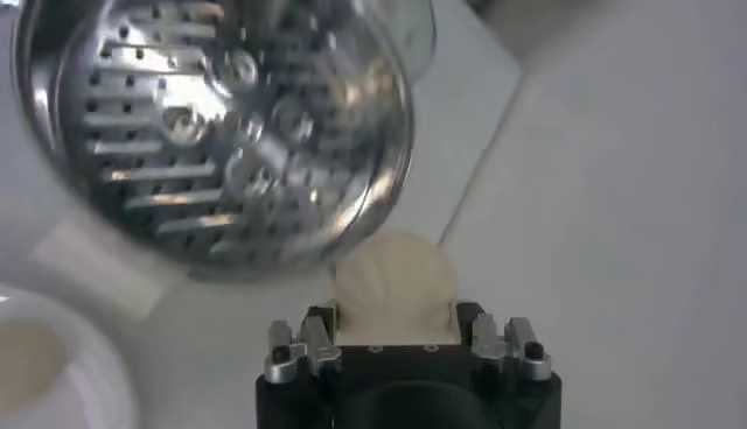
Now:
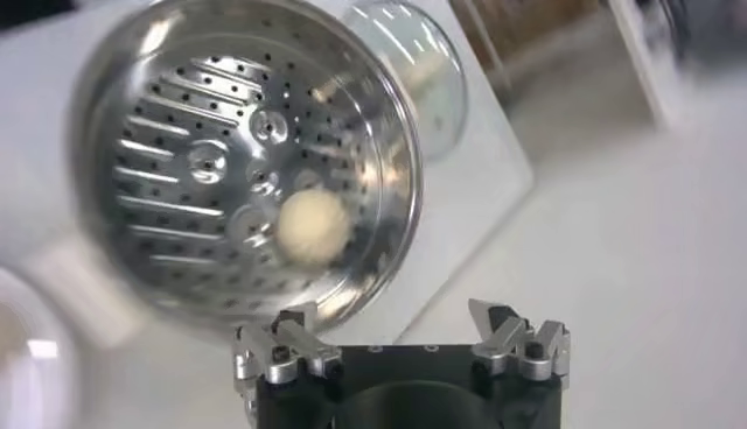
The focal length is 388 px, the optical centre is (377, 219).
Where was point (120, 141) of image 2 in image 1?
[87, 117]
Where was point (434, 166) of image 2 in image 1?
[418, 81]
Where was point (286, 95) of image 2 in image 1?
[243, 32]
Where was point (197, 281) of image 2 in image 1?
[211, 242]
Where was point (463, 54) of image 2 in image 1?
out of view
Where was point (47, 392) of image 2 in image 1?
[106, 390]
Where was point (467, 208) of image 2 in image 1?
[462, 119]
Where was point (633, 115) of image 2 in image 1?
out of view
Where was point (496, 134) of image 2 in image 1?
[472, 37]
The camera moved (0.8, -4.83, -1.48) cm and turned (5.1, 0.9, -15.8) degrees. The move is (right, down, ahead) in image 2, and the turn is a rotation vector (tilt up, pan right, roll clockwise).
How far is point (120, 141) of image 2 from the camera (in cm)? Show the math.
Same point in image 1: (87, 117)
Lens distortion: small
With the camera's turn undone = (87, 117) rotated by (-5.1, -0.9, 15.8) degrees = (119, 78)
Shift in y = 78 - 141 = -63 px
Pixels from centre = 78 - 219 = -141 px
Depth = (focal length * move down - pixels from centre * move ahead) / shift = (388 * (-4.83) - (-141) * (-1.48)) / (-63) = (-1874.04 - 208.68) / (-63) = -2082.72 / (-63) = 33.1 cm
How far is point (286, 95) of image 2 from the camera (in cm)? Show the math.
Same point in image 1: (243, 32)
Lens distortion: small
With the camera's turn undone = (243, 32) rotated by (-5.1, -0.9, 15.8) degrees = (291, 43)
Shift in y = 43 - 95 = -52 px
Pixels from centre = 43 - 219 = -176 px
Depth = (focal length * move down - pixels from centre * move ahead) / shift = (388 * (-4.83) - (-176) * (-1.48)) / (-52) = (-1874.04 - 260.48) / (-52) = -2134.52 / (-52) = 41.0 cm
